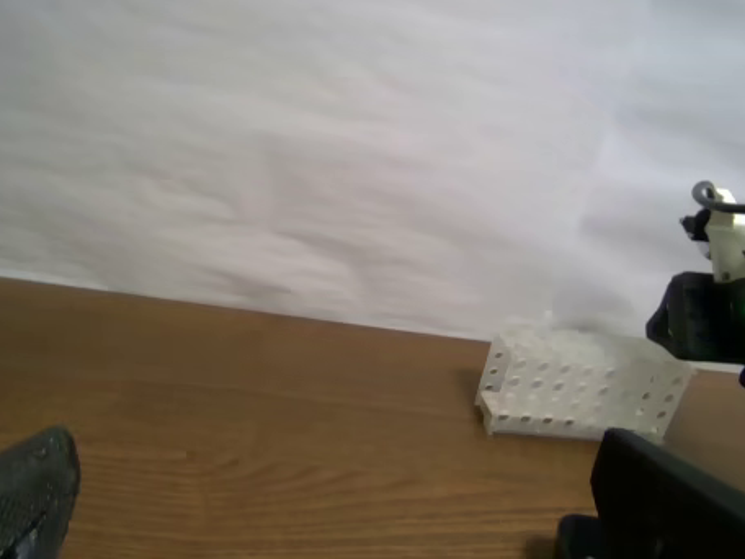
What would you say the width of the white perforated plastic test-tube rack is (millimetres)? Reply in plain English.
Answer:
103 millimeters, roughly.
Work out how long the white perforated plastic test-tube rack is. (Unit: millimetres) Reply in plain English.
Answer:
Probably 189 millimeters.
